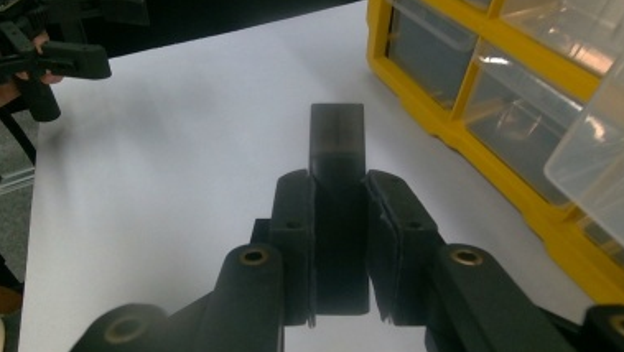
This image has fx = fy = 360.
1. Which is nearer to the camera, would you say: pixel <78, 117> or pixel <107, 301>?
pixel <107, 301>
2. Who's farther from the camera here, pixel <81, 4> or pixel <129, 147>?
pixel <129, 147>
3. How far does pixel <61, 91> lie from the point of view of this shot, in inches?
16.5
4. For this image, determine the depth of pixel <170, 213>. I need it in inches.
11.8
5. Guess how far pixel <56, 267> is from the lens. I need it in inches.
10.6
